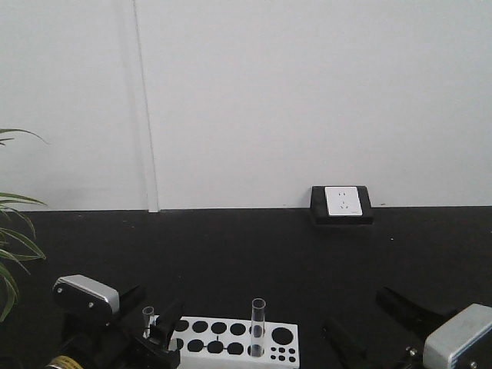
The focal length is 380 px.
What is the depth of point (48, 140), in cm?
96.5
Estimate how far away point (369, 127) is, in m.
0.968
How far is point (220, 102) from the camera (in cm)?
93.1
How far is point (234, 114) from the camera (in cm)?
94.5
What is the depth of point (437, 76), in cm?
91.8
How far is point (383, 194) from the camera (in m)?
1.055
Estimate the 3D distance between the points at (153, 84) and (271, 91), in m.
0.286
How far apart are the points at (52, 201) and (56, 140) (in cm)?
17.9
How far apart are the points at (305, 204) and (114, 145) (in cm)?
53.3
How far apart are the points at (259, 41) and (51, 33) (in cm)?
47.4
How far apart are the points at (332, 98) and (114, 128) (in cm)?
55.2
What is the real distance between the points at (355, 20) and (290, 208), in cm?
49.7
